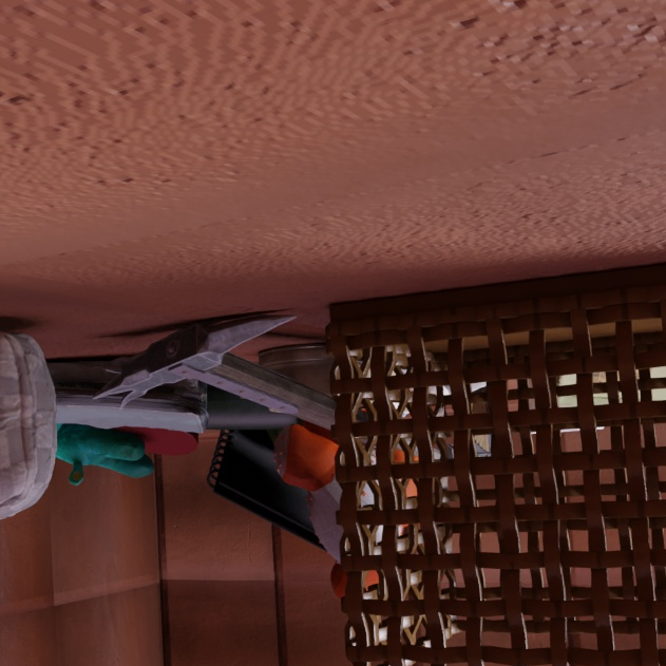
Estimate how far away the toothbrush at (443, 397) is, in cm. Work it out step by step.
Edge pixels: (402, 403), (486, 398)
Actual size parallel to the image plane ≈ 7.9 cm
Apparent size = √((486 − 402)² + (403 − 398)²) = 84 px
Focal length ≈ 970 px
Distance from the camera = focal length × actual size ÷ apparent size = 970 × 7.9 ÷ 84 = 91.2 cm
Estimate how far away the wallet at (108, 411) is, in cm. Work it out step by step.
Edge pixels: (55, 390), (206, 398)
Actual size parallel to the image plane ≈ 11.7 cm
Apparent size = √((206 − 55)² + (398 − 390)²) = 151 px
Distance from the camera = focal length × actual size ÷ apparent size = 970 × 11.7 ÷ 151 = 75.2 cm
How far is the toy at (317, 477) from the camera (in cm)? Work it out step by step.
Edge pixels: (289, 426), (343, 596)
Actual size parallel to the image plane ≈ 15.1 cm
Apparent size = √((343 − 289)² + (596 − 426)²) = 178 px
Distance from the camera = focal length × actual size ÷ apparent size = 970 × 15.1 ÷ 178 = 82.3 cm
